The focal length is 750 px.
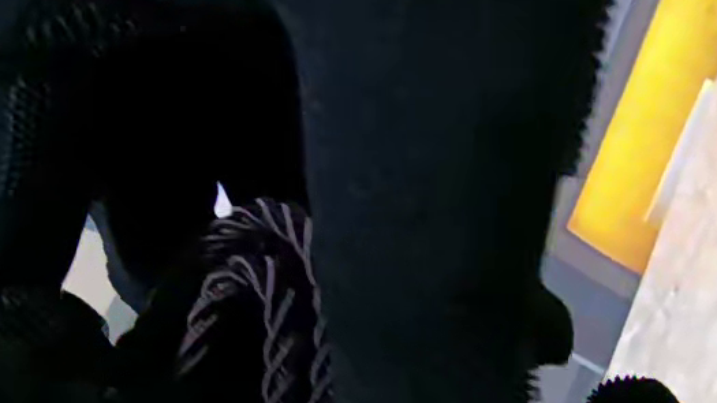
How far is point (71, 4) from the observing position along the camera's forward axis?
0.082m

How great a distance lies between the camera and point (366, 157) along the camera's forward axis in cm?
6.4

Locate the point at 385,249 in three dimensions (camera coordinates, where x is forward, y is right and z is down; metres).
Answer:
(0.066, 0.002, 0.004)

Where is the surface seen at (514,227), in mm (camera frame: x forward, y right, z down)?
(65, 13, 2)

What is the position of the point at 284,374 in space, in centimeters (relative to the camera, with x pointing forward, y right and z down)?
(8.7, -0.9, 2.1)

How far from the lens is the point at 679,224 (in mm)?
514

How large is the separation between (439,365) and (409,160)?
20 mm

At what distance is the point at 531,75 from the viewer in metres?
0.061

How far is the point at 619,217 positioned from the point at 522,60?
19.63 inches

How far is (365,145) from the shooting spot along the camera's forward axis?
0.064 metres

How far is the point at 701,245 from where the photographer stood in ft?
1.539

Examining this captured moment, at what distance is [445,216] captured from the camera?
0.064m

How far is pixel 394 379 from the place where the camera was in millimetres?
70

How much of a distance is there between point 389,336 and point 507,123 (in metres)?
0.021

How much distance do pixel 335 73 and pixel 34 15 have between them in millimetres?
39

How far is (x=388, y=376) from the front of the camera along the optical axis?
70 millimetres
